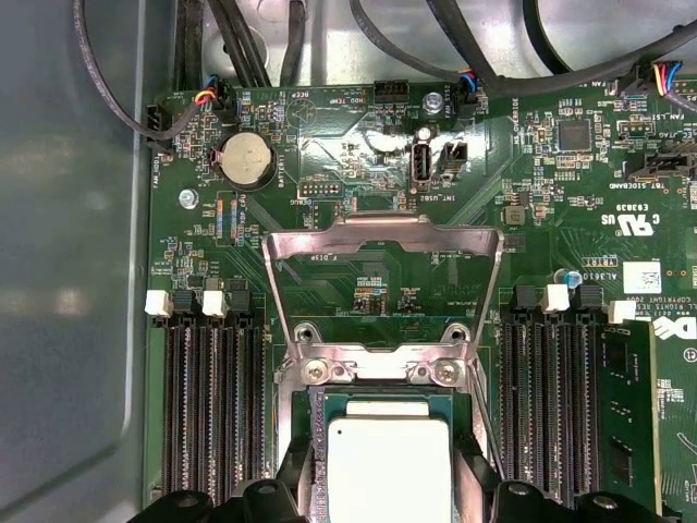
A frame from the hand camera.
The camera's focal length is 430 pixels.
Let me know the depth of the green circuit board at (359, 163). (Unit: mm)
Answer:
164
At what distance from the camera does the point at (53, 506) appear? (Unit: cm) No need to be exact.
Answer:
12
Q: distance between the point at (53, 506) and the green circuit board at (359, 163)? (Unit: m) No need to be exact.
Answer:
0.15
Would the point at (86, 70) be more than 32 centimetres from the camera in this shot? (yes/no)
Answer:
No.
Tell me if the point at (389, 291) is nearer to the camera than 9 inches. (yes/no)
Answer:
Yes.
